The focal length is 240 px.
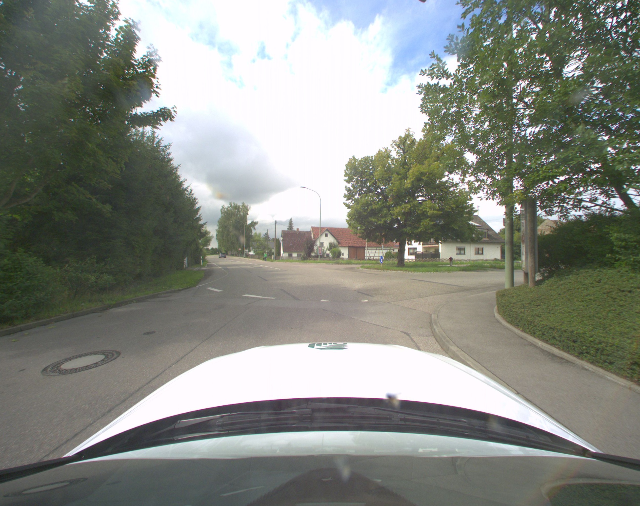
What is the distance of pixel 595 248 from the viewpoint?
3791 millimetres

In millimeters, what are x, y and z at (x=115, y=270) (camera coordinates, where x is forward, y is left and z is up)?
(8603, 7513, -661)

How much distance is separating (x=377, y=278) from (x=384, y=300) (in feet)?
18.8

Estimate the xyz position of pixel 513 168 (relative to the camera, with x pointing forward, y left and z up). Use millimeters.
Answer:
(3831, -3023, 1315)

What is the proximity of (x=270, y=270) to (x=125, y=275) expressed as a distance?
11137 mm

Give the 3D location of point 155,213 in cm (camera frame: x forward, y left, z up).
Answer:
(1163, 821, 182)

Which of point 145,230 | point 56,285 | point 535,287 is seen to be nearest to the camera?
point 535,287

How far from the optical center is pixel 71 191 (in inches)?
282

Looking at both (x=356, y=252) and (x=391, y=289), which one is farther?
(x=356, y=252)

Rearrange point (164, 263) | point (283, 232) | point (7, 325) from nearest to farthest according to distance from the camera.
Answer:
point (7, 325) < point (164, 263) < point (283, 232)

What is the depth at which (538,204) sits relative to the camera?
17.3ft

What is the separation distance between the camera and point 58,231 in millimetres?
7924

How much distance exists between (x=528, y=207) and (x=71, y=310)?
11.4 m

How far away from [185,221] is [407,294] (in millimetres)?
13429

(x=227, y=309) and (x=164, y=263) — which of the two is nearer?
(x=227, y=309)

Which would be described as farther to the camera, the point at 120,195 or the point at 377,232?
the point at 377,232

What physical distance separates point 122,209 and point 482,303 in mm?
12298

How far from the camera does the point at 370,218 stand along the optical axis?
18.8 meters

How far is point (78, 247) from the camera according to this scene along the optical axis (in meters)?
8.40

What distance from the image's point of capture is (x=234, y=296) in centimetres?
864

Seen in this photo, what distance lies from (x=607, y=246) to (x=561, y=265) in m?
2.02

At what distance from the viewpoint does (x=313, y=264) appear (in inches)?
1118

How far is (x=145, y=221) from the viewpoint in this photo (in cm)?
967
